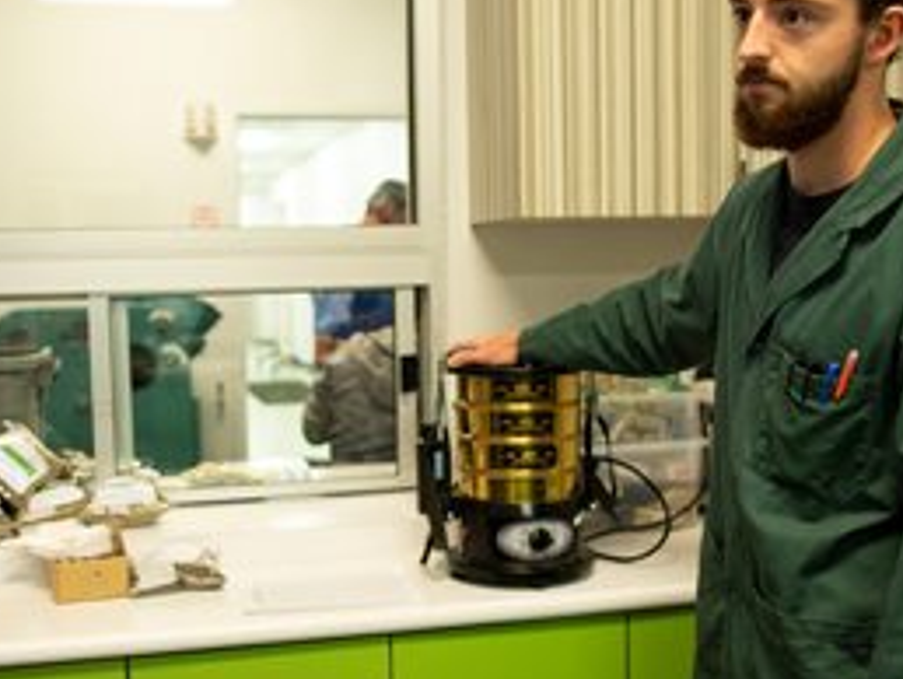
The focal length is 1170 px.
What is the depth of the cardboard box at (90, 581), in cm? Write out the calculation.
Edge pixels: (46, 582), (134, 575)
Physical span ≈ 14.6 cm
Span in pixels = √((134 − 46)² + (582 − 575)²) = 88 px
Depth = focal length × physical span / span in pixels = 1170 × 14.6 / 88 = 194.1 cm
